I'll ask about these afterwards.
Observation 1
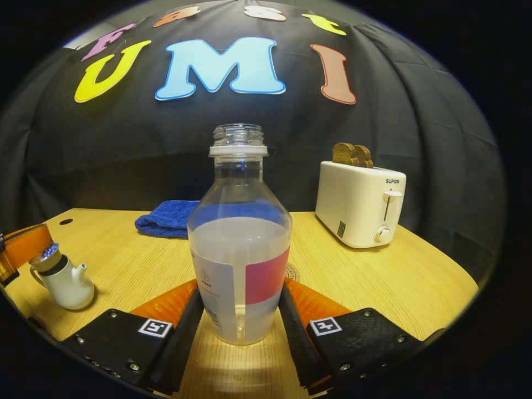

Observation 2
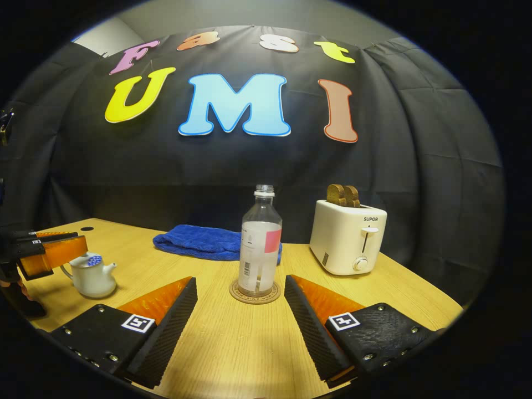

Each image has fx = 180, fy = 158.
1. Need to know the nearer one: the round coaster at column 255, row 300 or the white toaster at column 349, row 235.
The round coaster is nearer the lens.
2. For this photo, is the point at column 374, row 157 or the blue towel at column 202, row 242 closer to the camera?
The closer one is the blue towel at column 202, row 242.
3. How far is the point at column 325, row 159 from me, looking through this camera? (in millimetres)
About 554 millimetres.
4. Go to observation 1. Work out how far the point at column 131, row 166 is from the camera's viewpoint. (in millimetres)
Looks like 391 millimetres.
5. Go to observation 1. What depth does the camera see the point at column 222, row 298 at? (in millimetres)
I'd estimate 80 millimetres.
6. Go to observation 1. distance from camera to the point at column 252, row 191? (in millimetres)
It's about 86 millimetres away.
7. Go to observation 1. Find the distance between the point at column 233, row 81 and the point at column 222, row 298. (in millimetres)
About 523 millimetres apart.
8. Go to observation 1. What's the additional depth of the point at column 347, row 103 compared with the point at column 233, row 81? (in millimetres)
My estimate is 83 millimetres.
